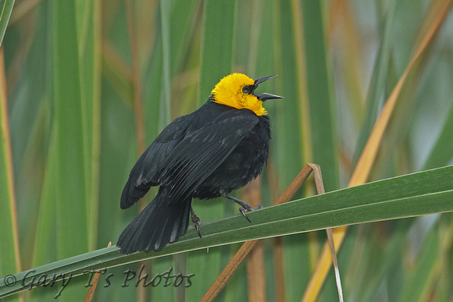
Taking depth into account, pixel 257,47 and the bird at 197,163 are 10.2 centimetres apart.
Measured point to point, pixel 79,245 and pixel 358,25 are 28.6 centimetres apart.
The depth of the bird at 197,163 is 45.0 centimetres.
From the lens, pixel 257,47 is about 48.9 centimetres away.
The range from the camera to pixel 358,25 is 55.0 centimetres.
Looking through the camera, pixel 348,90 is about 54.0 centimetres away.
